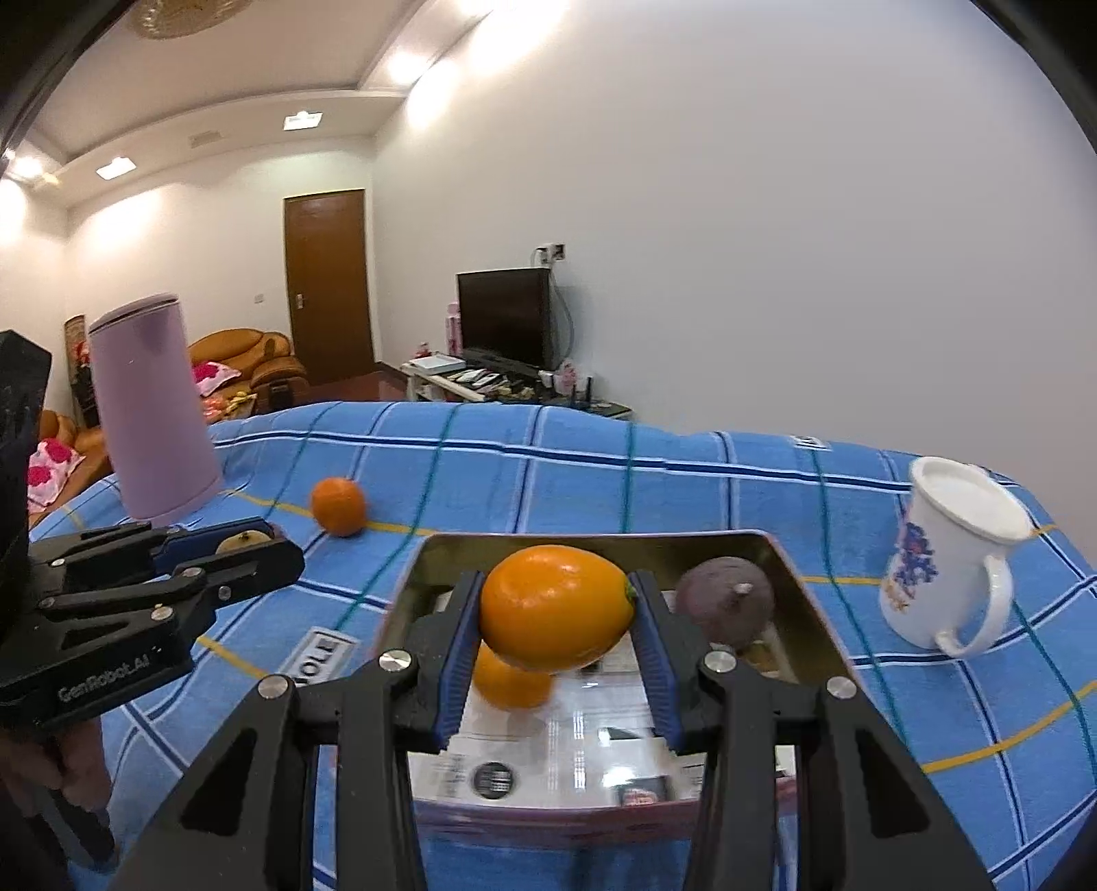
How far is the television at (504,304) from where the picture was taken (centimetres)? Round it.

about 188cm

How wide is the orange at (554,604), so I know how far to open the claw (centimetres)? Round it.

about 4cm

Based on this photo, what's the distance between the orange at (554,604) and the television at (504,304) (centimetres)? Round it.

about 198cm

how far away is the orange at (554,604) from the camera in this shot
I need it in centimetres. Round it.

about 10cm

